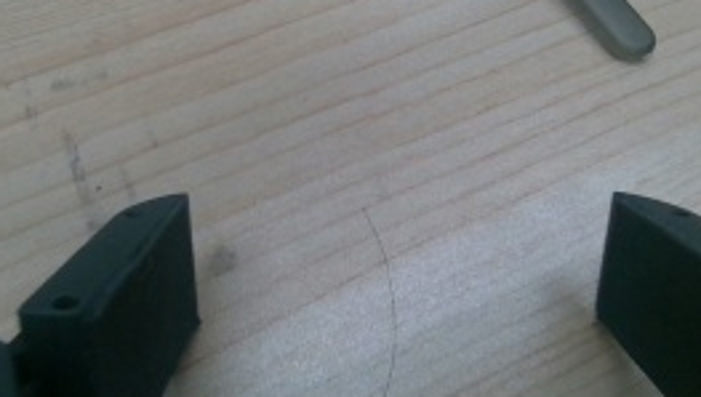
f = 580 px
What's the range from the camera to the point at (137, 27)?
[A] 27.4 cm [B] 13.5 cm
B

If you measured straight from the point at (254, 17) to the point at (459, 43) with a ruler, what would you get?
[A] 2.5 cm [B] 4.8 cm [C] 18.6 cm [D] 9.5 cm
B

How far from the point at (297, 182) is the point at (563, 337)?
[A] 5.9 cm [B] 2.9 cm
A

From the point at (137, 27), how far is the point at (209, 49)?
2.0 cm

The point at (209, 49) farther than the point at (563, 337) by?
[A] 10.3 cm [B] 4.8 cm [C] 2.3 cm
C

